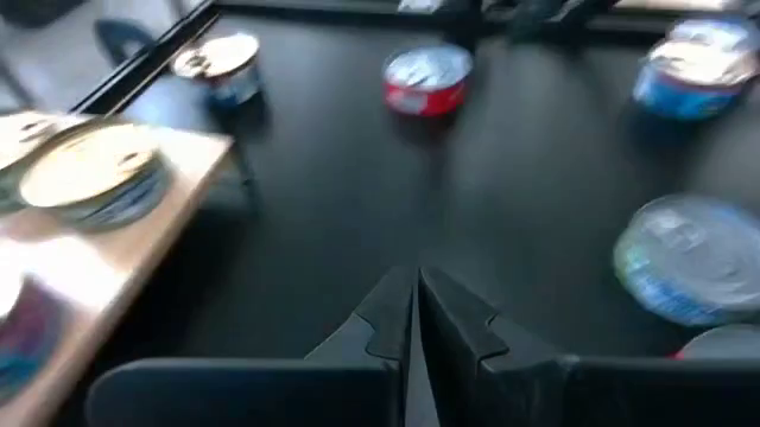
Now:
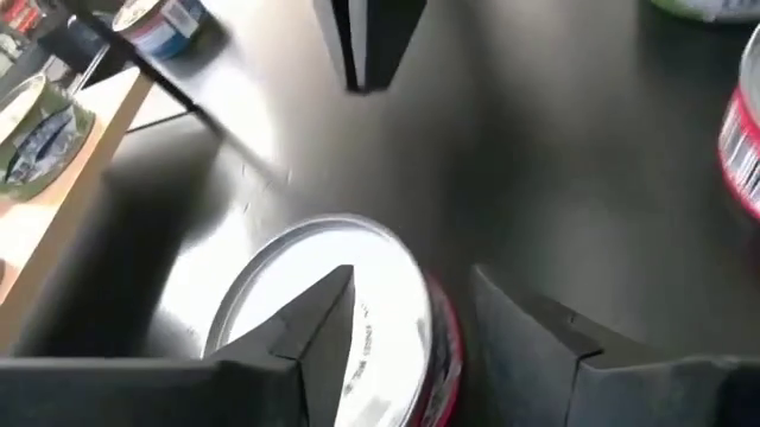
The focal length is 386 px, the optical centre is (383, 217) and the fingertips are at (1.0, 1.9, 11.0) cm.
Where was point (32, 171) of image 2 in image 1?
[120, 212]
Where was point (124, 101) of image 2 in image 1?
[215, 162]
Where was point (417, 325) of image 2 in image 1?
out of view
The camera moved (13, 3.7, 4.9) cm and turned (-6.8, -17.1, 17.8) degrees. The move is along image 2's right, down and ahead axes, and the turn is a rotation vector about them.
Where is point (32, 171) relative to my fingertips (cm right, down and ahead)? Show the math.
Match in image 1: (120, 212)
Lens distortion: small
Without the rotation = (120, 212) rotated by (6.8, 17.1, -17.8) degrees = (265, 224)
Parallax in x = 265 - 32 = 233 px
Pixels from centre = 265 - 383 = -118 px
Depth = (focal length * move right - pixels from centre * move ahead) / parallax = (386 * 13 - (-118) * 4.9) / 233 = (5018 - (-578.2)) / 233 = 5596.2 / 233 = 24.0 cm
Right of the camera: about -22.1 cm
Down from the camera: about -2.9 cm
From the fingertips = (right, down, depth) - fingertips = (-22.1, -2.9, 24.0) - (1.0, 1.9, 11.0) = (-23.1, -4.8, 13.0) cm
If I closed now, would that point be between the fingertips? no
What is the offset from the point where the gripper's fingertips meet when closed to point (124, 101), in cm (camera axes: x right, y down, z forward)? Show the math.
Match in image 1: (215, 162)
Lens distortion: small
Without the rotation = (215, 162) rotated by (6.8, 17.1, -17.8) degrees = (322, 155)
Parallax in x = 322 - 124 = 198 px
Pixels from centre = 322 - 383 = -61 px
Depth = (focal length * move right - pixels from centre * move ahead) / parallax = (386 * 13 - (-61) * 4.9) / 198 = (5018 - (-298.9)) / 198 = 5316.9 / 198 = 26.9 cm
Right of the camera: about -18.3 cm
Down from the camera: about -8.2 cm
From the fingertips = (right, down, depth) - fingertips = (-18.3, -8.2, 26.9) - (1.0, 1.9, 11.0) = (-19.3, -10.1, 15.9) cm
If I closed now, would that point be between the fingertips? no
